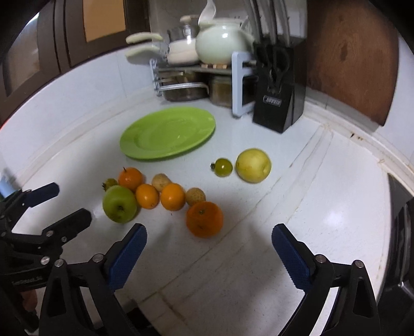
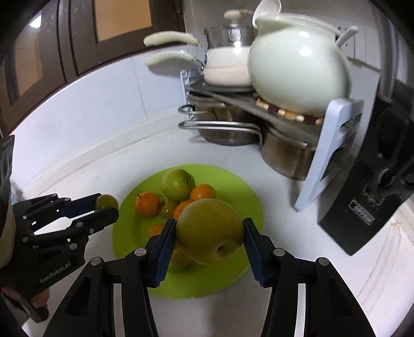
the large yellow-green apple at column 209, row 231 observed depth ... 9.8 cm.
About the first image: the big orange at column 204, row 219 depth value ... 16.4 cm.
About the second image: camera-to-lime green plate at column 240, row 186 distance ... 24.4 cm.
